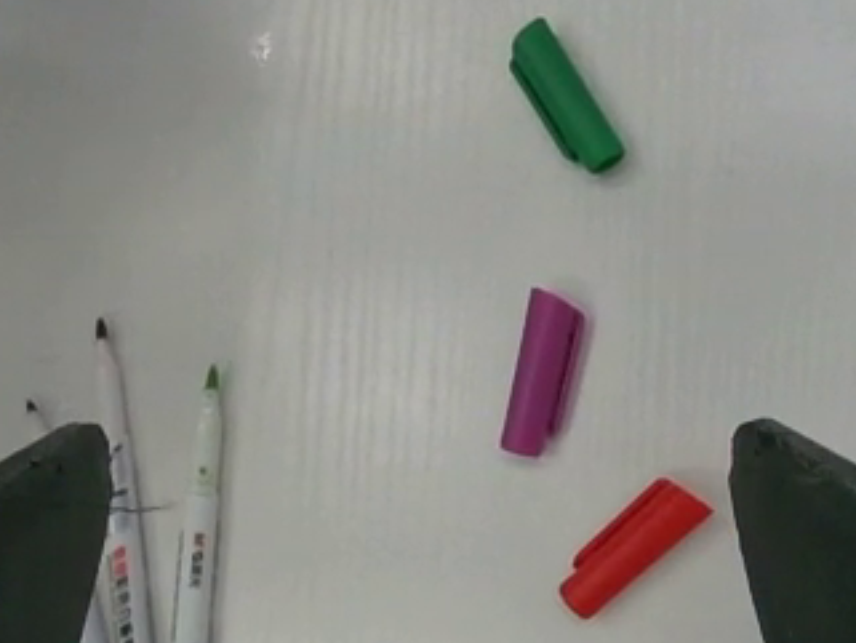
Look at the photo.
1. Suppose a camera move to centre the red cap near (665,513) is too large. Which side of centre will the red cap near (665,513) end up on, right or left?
left
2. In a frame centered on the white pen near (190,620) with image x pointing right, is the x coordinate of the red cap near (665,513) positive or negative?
positive
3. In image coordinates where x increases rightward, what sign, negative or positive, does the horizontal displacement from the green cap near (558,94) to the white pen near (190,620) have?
negative
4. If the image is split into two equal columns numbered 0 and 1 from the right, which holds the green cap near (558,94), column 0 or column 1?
column 0
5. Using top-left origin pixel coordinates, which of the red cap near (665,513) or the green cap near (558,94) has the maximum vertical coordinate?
the red cap
